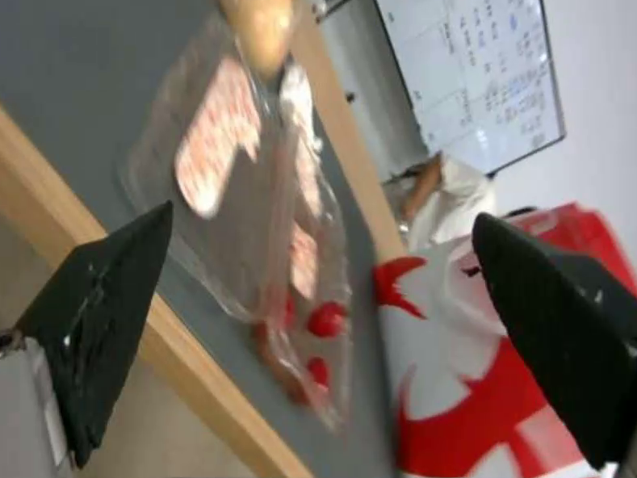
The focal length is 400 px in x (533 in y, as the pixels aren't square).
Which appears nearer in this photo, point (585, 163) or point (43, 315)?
point (43, 315)

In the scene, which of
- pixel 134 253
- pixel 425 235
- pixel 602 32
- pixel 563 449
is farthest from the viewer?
pixel 602 32

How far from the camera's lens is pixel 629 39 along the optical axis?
106.49 inches

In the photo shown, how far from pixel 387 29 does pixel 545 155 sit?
4.754 ft

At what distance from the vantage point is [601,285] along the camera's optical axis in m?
0.091

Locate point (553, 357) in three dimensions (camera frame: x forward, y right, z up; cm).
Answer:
(9.8, 5.6, -2.1)

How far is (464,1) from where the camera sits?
2.644 metres

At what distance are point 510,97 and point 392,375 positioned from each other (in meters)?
2.888

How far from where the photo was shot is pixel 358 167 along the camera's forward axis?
755 mm

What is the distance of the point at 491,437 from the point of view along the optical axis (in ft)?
1.398

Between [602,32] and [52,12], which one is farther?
[602,32]

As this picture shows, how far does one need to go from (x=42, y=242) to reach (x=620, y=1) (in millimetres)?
3390

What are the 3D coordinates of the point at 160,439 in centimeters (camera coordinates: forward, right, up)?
(108.6, -44.9, -42.6)

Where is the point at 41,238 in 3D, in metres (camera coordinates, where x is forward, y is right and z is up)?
(0.168, -0.125, 0.000)

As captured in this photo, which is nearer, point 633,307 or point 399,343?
point 633,307

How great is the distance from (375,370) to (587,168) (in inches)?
131.32

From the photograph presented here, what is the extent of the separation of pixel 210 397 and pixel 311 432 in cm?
11.4

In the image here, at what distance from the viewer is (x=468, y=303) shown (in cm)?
46.0

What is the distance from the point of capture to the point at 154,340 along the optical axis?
0.652 feet

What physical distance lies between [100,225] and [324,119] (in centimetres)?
46.5

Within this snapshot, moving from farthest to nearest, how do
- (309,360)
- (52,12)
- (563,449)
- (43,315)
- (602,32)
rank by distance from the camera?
(602,32), (563,449), (309,360), (52,12), (43,315)

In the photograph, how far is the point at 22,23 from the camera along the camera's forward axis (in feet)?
0.533

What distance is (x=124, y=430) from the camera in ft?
3.242
